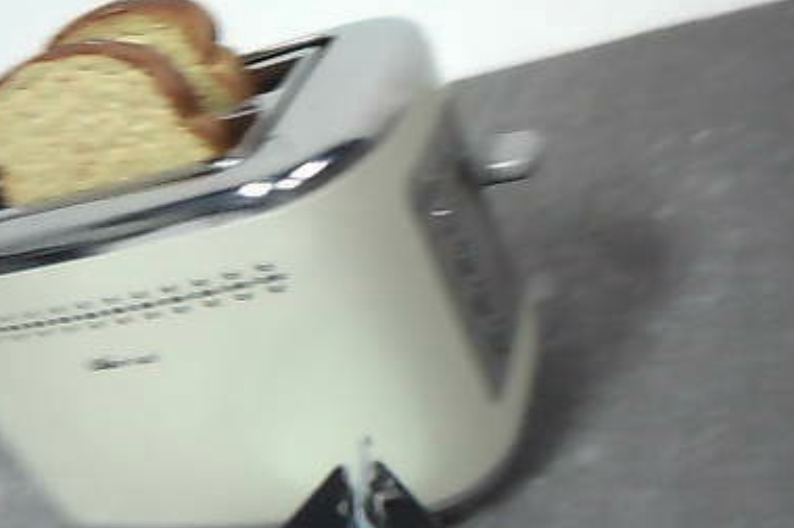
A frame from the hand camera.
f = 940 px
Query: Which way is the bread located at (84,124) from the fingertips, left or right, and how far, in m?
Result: left: 0.104
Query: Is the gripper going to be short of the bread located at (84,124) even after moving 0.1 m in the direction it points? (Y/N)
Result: Y
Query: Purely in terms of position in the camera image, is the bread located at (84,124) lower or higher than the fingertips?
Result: higher
